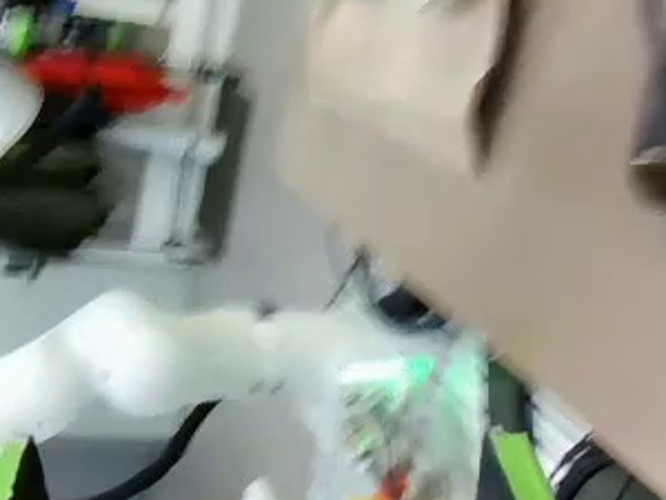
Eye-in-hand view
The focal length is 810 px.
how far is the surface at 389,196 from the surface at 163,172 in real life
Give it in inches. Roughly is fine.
I'd say 142 in.

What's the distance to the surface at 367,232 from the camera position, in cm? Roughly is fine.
The surface at 367,232 sits about 85 cm away.

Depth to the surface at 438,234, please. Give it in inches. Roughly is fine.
I'd estimate 28 in.

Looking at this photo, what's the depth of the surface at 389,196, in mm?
Around 813 mm.

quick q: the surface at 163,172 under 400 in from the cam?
Yes.

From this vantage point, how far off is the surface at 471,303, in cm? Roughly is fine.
I'd say 66 cm.

